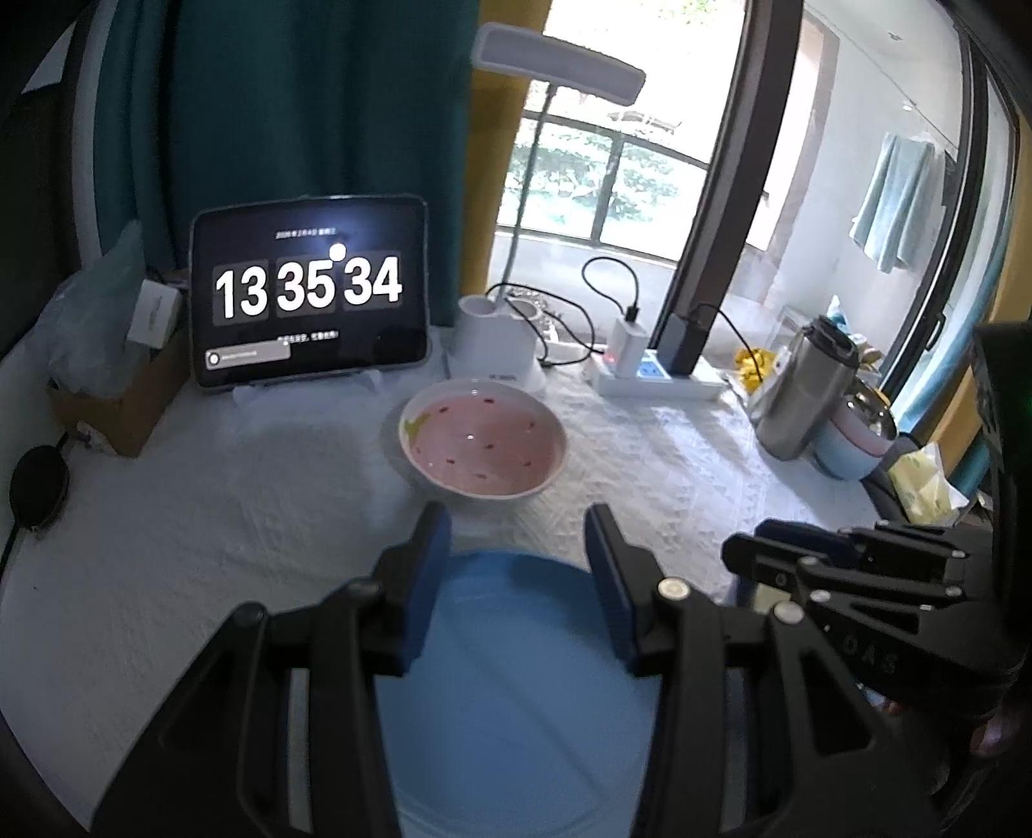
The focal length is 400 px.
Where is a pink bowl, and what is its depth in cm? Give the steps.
Pixel: (475, 438)
Edge pixels: (478, 498), (486, 381)
Apparent size = sqrt((486 - 478)^2 + (498 - 381)^2) = 117 px
Actual size ≈ 9.3 cm
Depth = focal length * actual size / apparent size = 400 * 9.3 / 117 = 31.8 cm
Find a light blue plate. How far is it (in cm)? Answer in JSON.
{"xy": [517, 728], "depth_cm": 16.8}
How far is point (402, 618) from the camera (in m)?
0.072
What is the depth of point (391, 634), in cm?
6.9
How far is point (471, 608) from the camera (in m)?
0.217
